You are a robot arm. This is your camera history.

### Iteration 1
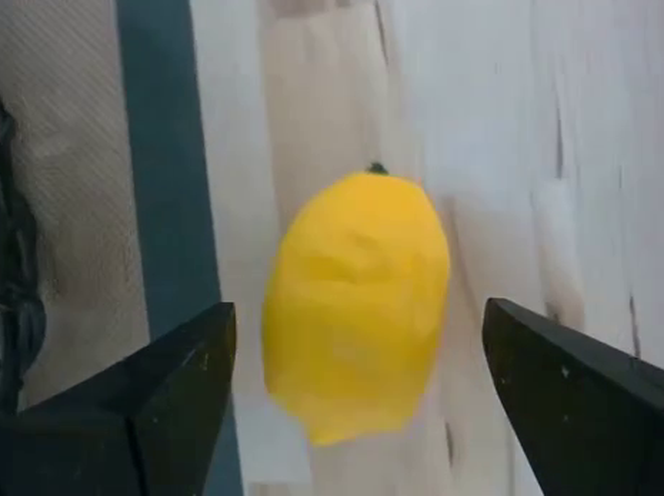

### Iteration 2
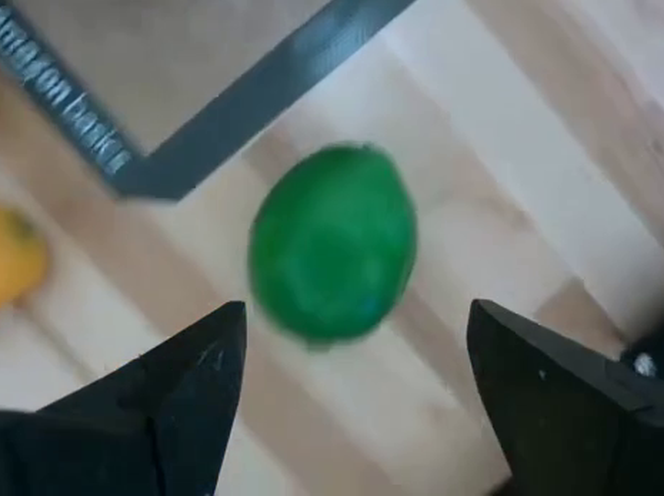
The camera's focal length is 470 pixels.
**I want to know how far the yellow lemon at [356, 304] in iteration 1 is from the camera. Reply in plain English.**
It's about 10.3 centimetres away.

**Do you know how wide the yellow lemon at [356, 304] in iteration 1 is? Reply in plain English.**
It measures about 4.2 centimetres.

